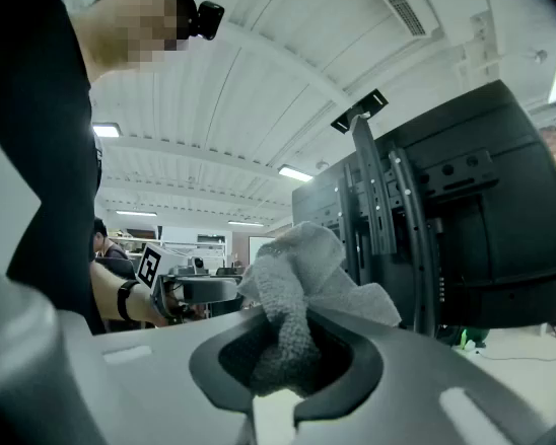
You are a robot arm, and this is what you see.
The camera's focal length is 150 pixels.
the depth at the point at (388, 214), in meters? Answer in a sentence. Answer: The point at (388, 214) is at a depth of 0.370 meters.
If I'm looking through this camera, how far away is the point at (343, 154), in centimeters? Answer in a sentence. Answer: In camera coordinates, the point at (343, 154) has a depth of 227.3 centimeters.
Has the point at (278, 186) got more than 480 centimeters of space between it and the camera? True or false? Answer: false
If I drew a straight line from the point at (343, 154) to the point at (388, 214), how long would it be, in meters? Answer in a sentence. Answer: Measured in 3D, the distance from the point at (343, 154) to the point at (388, 214) is 2.325 meters.
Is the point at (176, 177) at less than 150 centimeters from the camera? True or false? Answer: false
